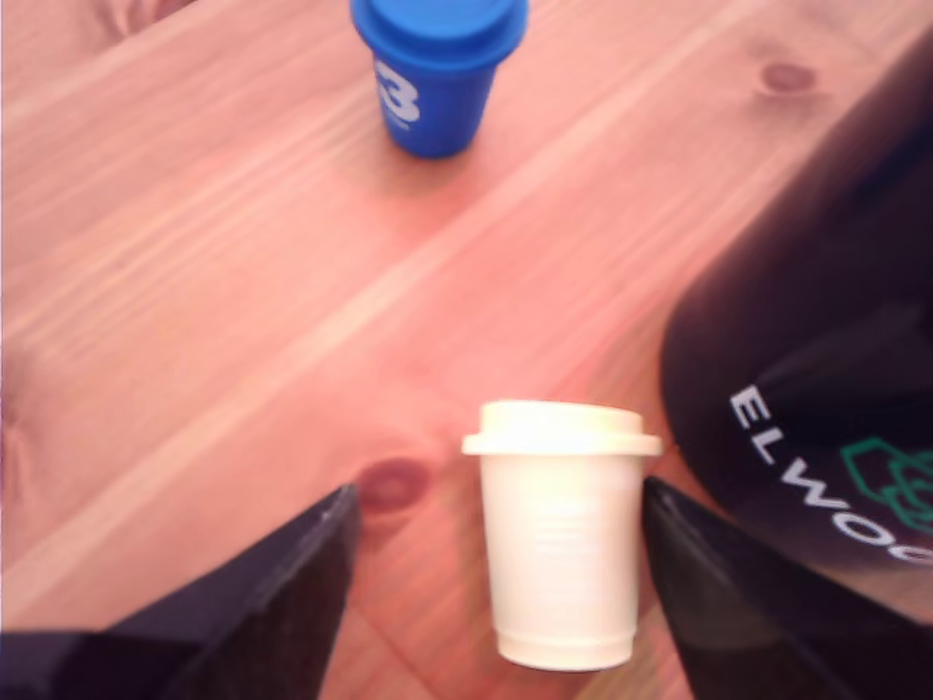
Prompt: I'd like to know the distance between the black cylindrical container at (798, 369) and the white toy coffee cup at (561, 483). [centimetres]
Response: 4.1 cm

